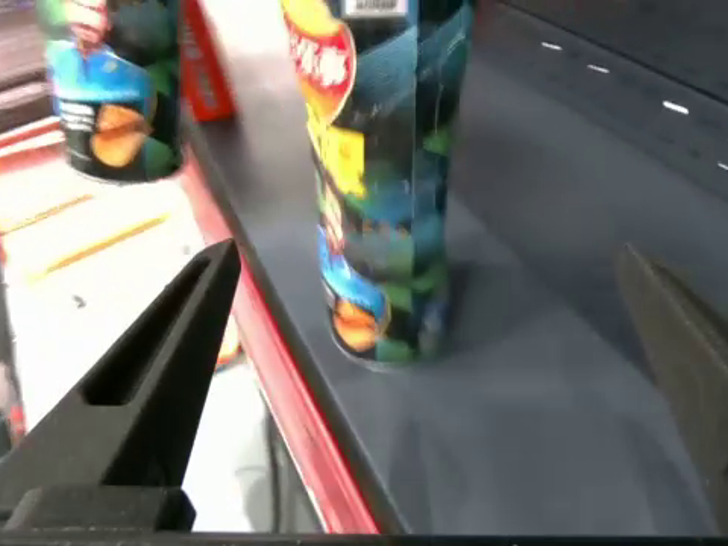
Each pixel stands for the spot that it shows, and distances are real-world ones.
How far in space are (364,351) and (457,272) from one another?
9.1 cm

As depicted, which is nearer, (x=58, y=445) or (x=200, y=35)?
(x=58, y=445)

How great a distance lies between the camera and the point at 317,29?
160mm

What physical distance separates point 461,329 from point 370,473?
96 mm

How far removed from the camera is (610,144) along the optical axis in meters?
0.389

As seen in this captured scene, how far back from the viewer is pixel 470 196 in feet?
1.195

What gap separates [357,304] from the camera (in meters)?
0.236

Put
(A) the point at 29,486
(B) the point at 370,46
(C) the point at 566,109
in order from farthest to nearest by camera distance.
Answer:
(C) the point at 566,109 → (B) the point at 370,46 → (A) the point at 29,486

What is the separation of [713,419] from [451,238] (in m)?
0.258

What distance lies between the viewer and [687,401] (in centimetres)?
9.0

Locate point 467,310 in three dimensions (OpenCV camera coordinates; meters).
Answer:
(0.062, 0.022, 0.292)

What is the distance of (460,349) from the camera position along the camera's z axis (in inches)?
10.77

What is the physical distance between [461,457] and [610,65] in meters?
0.317

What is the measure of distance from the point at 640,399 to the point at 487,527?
103mm

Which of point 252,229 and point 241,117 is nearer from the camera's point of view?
point 252,229

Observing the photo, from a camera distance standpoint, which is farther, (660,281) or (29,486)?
(660,281)

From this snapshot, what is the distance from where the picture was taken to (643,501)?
0.686ft

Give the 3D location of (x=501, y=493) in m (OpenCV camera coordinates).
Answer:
(0.062, 0.099, 0.219)

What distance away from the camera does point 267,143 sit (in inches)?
16.55

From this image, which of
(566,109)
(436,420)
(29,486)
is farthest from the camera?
(566,109)

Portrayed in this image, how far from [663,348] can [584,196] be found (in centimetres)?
28.3

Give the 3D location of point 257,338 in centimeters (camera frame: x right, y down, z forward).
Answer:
(-6.4, 4.0, 30.6)

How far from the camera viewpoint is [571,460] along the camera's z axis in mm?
225
